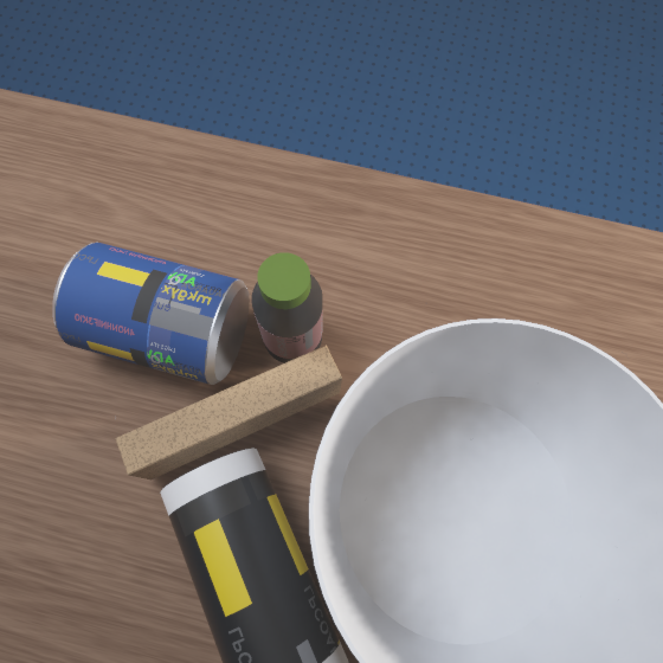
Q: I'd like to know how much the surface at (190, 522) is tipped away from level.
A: 33°
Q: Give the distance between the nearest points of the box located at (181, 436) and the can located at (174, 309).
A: 0.4 inches
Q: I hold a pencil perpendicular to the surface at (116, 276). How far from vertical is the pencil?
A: 10°
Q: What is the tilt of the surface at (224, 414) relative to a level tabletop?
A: 0°
